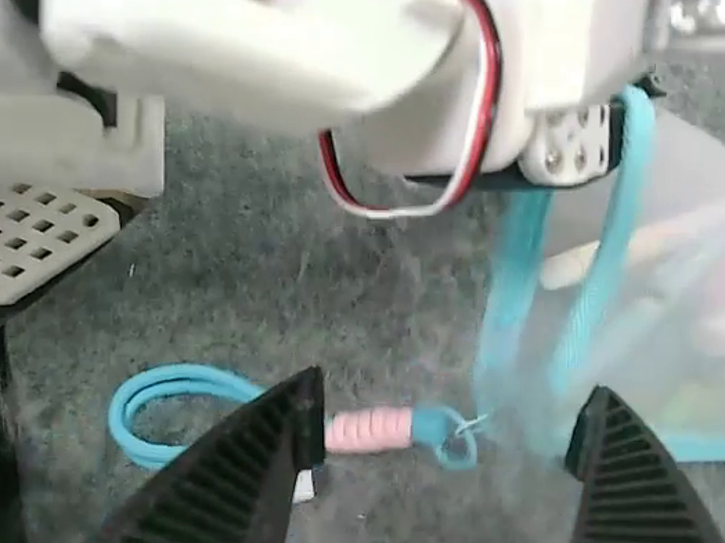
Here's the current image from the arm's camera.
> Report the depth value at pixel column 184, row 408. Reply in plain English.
The depth is 24.9 cm.
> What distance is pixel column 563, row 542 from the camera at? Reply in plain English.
Estimated at 27.6 cm.
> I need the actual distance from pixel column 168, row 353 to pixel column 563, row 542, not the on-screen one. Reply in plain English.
The distance is about 19.2 cm.
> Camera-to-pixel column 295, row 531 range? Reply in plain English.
That's 25.4 cm.
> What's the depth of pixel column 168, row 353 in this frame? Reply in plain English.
It's roughly 25.0 cm from the lens.
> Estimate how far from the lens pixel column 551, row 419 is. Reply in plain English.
It's 27.8 cm away.
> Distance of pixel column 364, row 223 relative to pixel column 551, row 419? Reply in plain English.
My estimate is 12.2 cm.
